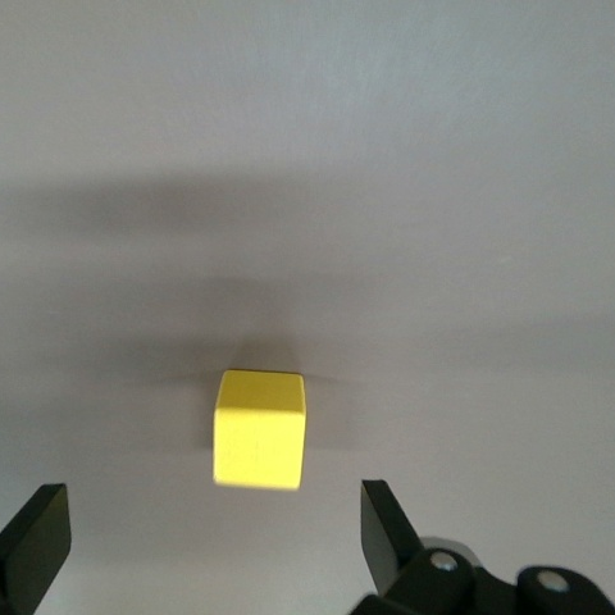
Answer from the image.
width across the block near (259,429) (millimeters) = 50
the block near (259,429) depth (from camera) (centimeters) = 26.3
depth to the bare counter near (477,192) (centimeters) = 26.4
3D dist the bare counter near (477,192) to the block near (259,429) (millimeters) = 172
